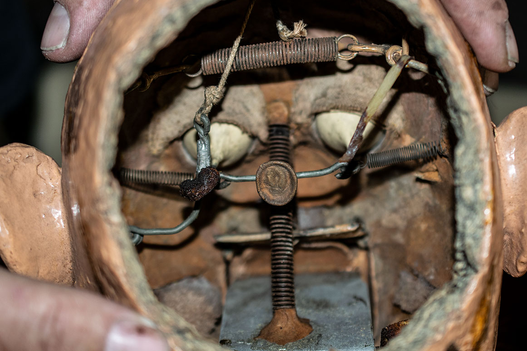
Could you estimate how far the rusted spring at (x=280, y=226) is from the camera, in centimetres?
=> 33 centimetres
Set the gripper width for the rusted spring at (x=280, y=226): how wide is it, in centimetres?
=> 1 centimetre
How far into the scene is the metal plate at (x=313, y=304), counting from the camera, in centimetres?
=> 34 centimetres
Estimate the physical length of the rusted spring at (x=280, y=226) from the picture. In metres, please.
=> 0.08 metres
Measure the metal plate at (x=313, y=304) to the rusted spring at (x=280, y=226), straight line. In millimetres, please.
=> 37 millimetres
